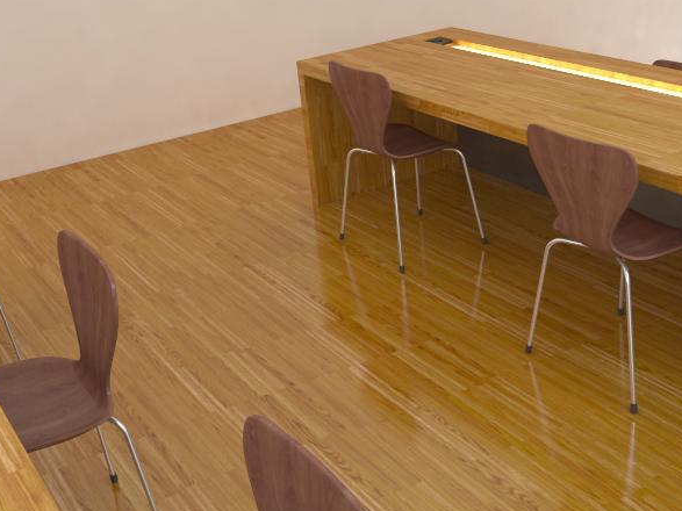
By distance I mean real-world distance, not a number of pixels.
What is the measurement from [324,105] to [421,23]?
2083mm

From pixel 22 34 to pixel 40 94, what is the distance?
0.30 metres

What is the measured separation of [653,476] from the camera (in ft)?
7.87

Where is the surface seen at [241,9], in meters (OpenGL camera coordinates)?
(-0.53, 1.30, -5.39)

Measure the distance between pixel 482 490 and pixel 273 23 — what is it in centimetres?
364

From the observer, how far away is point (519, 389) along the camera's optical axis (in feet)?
9.19

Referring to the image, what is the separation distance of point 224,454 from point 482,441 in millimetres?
655

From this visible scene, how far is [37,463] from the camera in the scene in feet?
8.86

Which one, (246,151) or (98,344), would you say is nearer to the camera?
(98,344)

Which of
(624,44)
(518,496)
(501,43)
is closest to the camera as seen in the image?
(518,496)

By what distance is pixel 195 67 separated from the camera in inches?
211

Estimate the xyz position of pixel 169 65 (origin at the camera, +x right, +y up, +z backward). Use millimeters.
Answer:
(-887, 980, -5278)

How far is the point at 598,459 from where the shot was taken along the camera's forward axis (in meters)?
2.48

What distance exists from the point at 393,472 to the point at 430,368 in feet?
1.63

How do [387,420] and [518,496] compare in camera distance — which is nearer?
[518,496]

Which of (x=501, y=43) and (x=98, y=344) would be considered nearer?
(x=98, y=344)

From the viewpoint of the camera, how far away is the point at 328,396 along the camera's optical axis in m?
2.87

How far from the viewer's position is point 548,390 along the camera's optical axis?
9.12 ft

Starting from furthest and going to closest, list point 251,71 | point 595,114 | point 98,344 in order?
1. point 251,71
2. point 595,114
3. point 98,344

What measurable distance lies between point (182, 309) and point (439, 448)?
1215 millimetres

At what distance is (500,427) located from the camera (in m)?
2.64

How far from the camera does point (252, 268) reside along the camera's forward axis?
3.73 metres

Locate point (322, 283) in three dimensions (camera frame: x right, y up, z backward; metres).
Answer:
(-0.06, -0.10, -3.55)
